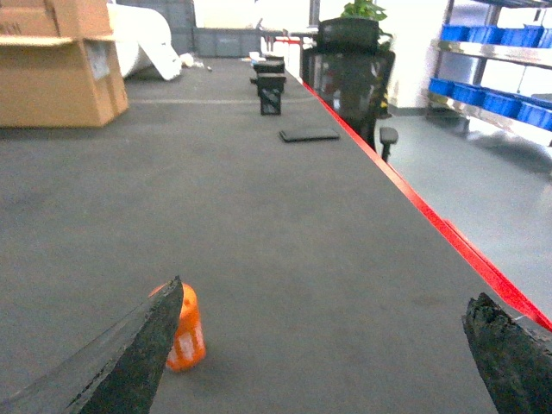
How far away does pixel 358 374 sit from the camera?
35.5 cm

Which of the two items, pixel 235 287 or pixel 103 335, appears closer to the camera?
pixel 103 335

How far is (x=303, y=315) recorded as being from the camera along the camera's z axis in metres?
0.42

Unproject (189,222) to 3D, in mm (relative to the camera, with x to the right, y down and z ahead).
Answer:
(-163, 14, 606)

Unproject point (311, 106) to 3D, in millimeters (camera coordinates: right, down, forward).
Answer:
(114, -427, 1369)

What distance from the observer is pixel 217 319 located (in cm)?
41.3

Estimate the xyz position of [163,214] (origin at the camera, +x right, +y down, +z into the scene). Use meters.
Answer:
(-0.216, 0.000, 0.629)

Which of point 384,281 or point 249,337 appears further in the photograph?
point 384,281

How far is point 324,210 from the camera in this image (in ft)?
2.15

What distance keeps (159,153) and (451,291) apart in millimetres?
737

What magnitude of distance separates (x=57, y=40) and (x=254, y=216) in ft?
2.39

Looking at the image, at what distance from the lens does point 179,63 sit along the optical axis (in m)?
1.95

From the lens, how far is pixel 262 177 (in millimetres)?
781

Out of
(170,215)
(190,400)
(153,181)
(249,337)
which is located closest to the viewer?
(190,400)

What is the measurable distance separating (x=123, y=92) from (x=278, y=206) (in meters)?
0.90

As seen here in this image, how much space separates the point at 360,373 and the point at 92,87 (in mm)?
1060

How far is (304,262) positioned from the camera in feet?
1.68

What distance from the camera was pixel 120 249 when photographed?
1.742 ft

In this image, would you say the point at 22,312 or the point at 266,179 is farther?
the point at 266,179

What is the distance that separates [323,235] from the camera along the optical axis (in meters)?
0.58

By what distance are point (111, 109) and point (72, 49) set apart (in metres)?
0.21

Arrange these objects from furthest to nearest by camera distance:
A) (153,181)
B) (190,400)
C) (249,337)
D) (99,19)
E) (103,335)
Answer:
1. (99,19)
2. (153,181)
3. (249,337)
4. (190,400)
5. (103,335)

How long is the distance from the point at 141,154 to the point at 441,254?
729mm
